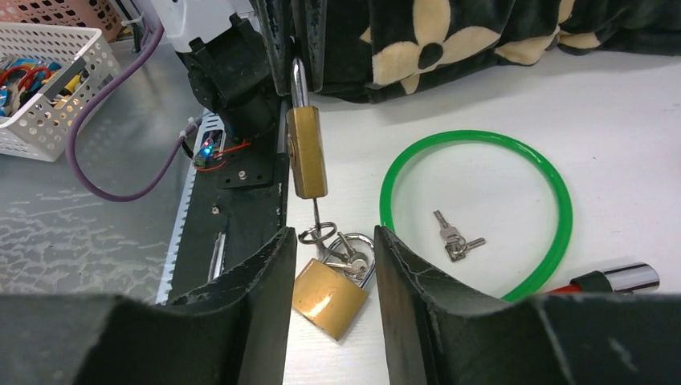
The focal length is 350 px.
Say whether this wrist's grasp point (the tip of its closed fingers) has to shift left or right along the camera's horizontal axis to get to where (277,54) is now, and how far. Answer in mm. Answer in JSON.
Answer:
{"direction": "left", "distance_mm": 19}

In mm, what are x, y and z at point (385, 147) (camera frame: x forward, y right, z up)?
(427, 57, 56)

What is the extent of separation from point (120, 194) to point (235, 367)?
0.465 metres

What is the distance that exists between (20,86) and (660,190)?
0.879 meters

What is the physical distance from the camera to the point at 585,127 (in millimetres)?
399

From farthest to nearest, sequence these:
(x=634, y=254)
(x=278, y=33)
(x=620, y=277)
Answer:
1. (x=634, y=254)
2. (x=620, y=277)
3. (x=278, y=33)

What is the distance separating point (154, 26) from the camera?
2.162 feet

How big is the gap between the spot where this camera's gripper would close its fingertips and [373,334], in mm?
198

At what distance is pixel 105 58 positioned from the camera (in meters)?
0.542

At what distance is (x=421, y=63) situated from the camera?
1.286 ft

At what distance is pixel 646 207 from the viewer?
13.25 inches

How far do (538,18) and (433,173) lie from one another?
0.219m

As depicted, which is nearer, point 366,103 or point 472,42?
point 472,42

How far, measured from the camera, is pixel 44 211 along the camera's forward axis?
0.449 meters

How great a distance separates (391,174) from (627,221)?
0.758 ft

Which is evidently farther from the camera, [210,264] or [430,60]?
[430,60]

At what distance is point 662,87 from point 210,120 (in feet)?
1.904

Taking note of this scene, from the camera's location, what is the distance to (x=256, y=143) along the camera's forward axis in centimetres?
44.8

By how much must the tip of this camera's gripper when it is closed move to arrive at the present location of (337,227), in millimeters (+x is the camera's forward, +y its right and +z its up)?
(226, 0, -20)

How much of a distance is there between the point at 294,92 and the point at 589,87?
462 mm

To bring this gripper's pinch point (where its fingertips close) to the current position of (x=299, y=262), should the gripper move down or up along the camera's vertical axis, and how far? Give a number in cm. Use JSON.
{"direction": "down", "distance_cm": 5.5}

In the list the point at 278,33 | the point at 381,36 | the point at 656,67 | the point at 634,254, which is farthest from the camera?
the point at 656,67

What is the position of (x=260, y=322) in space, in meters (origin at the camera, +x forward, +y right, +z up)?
(0.082, -0.018, -0.030)

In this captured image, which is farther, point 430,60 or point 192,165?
point 192,165

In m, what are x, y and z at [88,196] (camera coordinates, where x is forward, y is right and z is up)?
(0.453, -0.329, -0.003)

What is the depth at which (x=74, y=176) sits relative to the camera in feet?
1.564

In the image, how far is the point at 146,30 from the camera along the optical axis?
2.130ft
